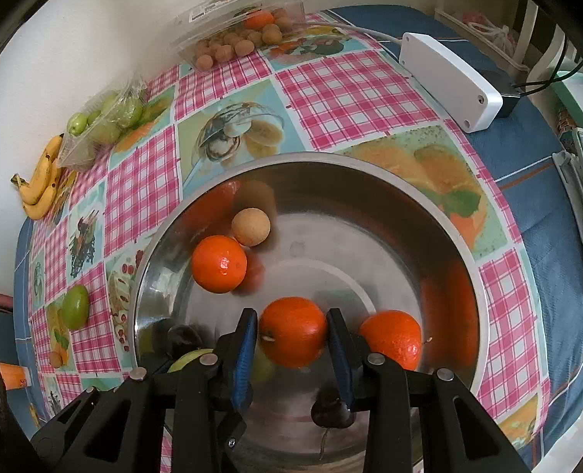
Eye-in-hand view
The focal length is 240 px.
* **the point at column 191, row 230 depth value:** 6.2 inches.
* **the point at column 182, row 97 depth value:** 9.6 inches.
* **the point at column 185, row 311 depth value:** 6.3 inches.
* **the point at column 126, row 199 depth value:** 8.5 inches.
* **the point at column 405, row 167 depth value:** 6.2 inches.
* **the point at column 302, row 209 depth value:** 6.3 inches.
